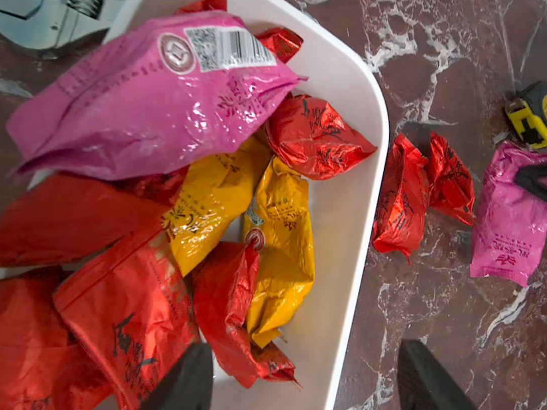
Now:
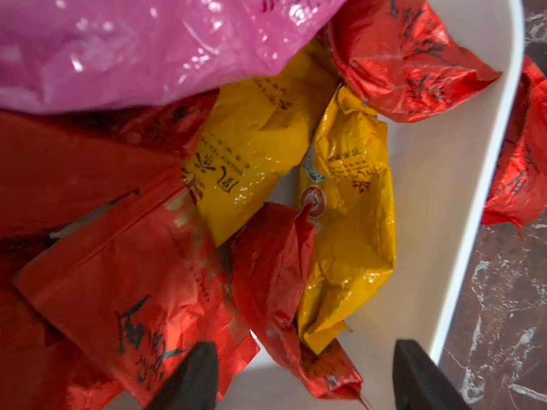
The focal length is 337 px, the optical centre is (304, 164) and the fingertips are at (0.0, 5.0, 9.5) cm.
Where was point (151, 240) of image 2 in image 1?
[137, 269]
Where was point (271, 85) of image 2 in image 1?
[224, 155]
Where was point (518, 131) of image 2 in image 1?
[397, 184]
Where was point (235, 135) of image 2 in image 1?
[200, 191]
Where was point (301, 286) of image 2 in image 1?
[249, 297]
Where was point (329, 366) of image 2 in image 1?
[270, 356]
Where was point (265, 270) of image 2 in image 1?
[223, 287]
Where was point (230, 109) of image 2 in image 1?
[197, 172]
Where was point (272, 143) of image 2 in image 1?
[226, 196]
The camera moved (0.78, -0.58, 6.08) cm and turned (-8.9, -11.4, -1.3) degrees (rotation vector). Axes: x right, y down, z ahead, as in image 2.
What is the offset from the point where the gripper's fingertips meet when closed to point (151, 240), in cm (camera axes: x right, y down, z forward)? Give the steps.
Same point in image 1: (137, 269)
Lens distortion: small
Corrected for the turn = (137, 269) rotated by (8.9, 11.4, 1.3) degrees = (216, 206)
Parallax in x = 216 - 151 = 65 px
Pixels from centre = 216 - 304 = -88 px
Depth = (focal length · move right - pixels from centre · move ahead) / parallax = (337 · 0.78 - (-88) · 6.08) / 65 = (262.86 - (-535.04)) / 65 = 797.9 / 65 = 12.3 cm
Right of the camera ≈ -5.6 cm
Down from the camera ≈ 2.6 cm
Offset = (right, down, depth) - fingertips = (-5.6, 2.6, 12.3) - (0.0, 5.0, 9.5) = (-5.6, -2.4, 2.8) cm
If I closed now, would that point be between the fingertips? no
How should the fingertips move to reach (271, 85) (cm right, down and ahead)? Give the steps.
Same point in image 1: (224, 155)
Lens distortion: small
Corrected for the turn = (224, 155) rotated by (8.9, 11.4, 1.3) degrees = (293, 102)
Parallax in x = 293 - 271 = 22 px
Pixels from centre = 293 - 304 = -11 px
Depth = (focal length · move right - pixels from centre · move ahead) / parallax = (337 · 0.78 - (-11) · 6.08) / 22 = (262.86 - (-66.88)) / 22 = 329.74 / 22 = 15.0 cm
Right of the camera ≈ -1.5 cm
Down from the camera ≈ -3.3 cm
Offset = (right, down, depth) - fingertips = (-1.5, -3.3, 15.0) - (0.0, 5.0, 9.5) = (-1.5, -8.3, 5.5) cm
If I closed now, would that point be between the fingertips? no
